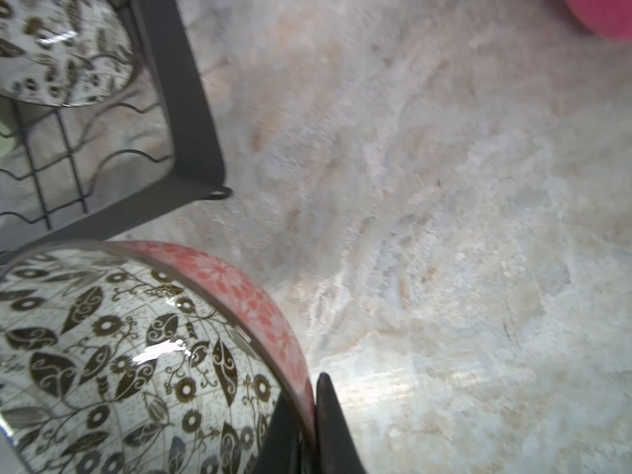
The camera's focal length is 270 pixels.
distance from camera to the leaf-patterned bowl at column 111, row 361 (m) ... 0.121
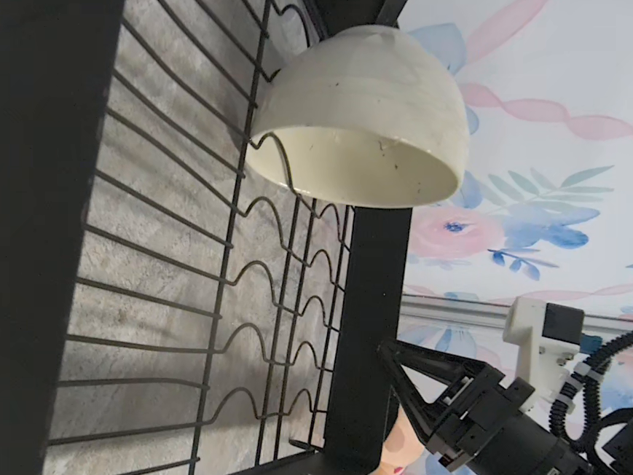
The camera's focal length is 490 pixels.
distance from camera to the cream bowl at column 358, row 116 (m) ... 0.245
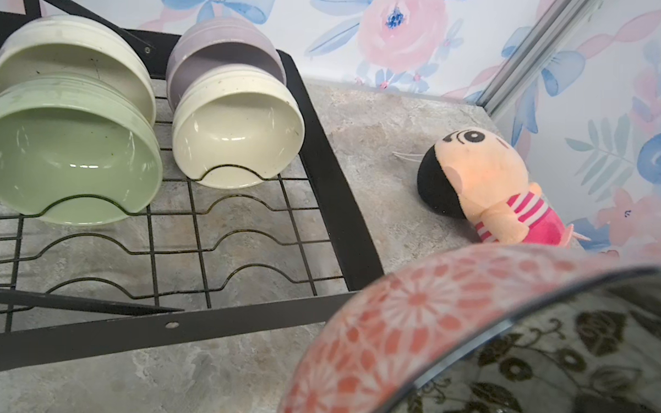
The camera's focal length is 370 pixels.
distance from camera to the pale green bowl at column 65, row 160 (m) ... 0.261
